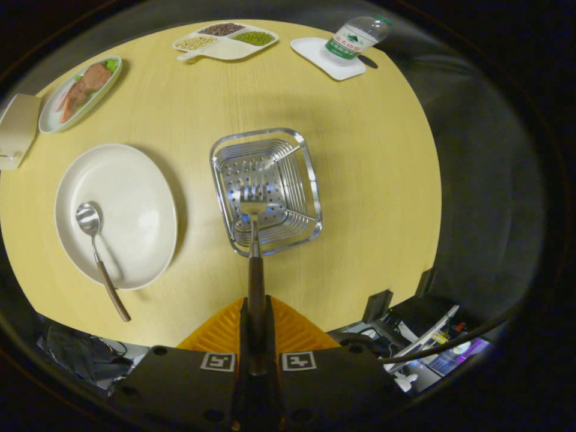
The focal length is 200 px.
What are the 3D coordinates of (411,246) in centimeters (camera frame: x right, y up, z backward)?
(25.0, -6.4, -33.4)

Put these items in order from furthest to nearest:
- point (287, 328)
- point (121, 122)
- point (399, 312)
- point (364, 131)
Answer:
1. point (399, 312)
2. point (364, 131)
3. point (121, 122)
4. point (287, 328)

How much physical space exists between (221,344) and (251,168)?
0.662 ft

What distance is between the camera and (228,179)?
216 mm

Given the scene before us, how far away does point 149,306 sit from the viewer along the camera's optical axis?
0.706 feet

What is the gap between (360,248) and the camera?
0.30 meters

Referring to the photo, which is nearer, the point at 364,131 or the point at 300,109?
the point at 300,109

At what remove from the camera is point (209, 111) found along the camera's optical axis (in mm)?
217

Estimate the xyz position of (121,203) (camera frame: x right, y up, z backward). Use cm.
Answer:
(-21.6, 2.3, -19.0)

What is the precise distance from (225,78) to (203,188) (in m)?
0.20

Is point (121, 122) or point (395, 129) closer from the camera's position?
point (121, 122)

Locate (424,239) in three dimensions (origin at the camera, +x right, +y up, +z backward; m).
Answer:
(0.297, -0.051, -0.347)

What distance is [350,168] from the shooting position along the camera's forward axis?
277 millimetres

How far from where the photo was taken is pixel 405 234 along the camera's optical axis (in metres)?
0.32

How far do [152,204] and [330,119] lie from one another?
0.949 feet

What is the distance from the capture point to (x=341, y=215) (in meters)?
0.28

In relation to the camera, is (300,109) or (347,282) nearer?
(300,109)

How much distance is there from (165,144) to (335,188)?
24.4cm

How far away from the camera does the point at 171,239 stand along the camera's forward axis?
20.0cm

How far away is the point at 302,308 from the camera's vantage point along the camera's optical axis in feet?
0.92

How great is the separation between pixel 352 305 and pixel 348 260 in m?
0.11

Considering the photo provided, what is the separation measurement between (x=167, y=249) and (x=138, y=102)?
0.858 ft

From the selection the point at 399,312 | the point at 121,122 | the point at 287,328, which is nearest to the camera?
the point at 287,328
